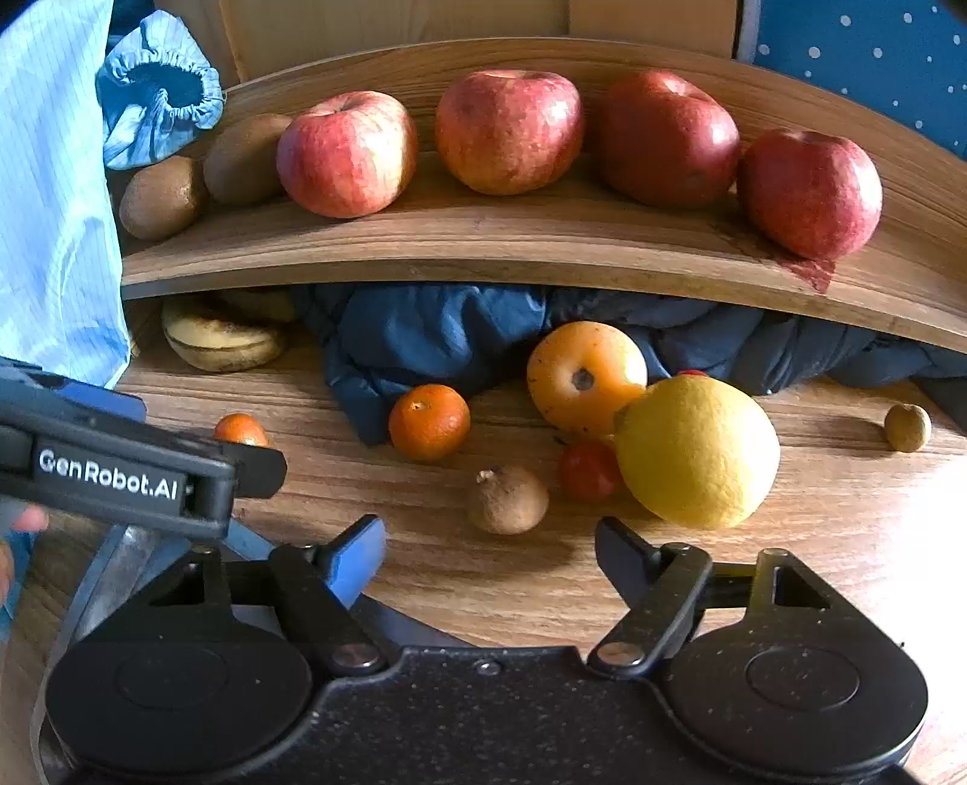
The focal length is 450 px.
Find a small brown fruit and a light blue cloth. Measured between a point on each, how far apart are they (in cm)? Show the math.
Small brown fruit: at (508, 500), depth ≈ 15.1 cm
Light blue cloth: at (176, 104), depth ≈ 15.6 cm
Gap in the image plane ≈ 26.6 cm
Depth gap = 15.6 - 15.1 = 0.5 cm
Total distance = √(gap in the image plane² + depth gap²) = √(26.6² + 0.5²) = 26.6 cm
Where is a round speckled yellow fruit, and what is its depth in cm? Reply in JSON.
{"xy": [696, 448], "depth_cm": 13.0}
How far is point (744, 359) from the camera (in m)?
0.186
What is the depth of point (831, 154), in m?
0.113
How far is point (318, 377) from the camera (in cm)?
21.9
